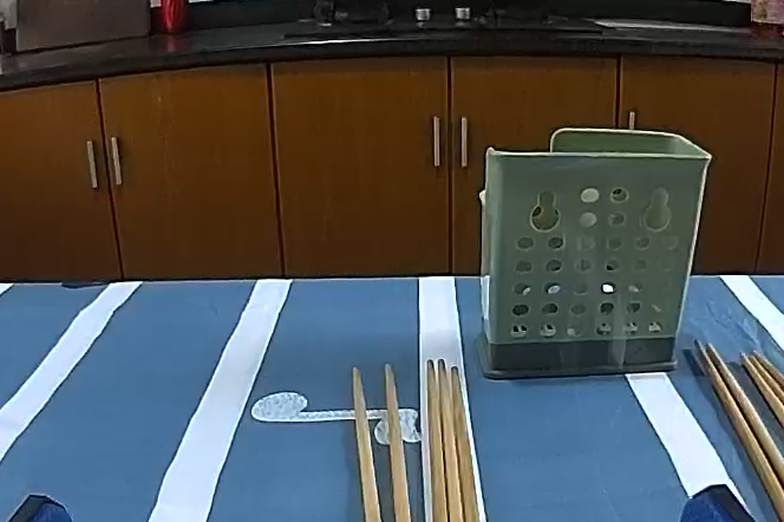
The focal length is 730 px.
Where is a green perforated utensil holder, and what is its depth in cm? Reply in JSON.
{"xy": [588, 255], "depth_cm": 42.0}
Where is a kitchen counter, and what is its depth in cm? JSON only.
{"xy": [381, 43], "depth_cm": 146.6}
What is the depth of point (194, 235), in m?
1.62
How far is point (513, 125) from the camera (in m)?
1.55
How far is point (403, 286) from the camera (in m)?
0.58
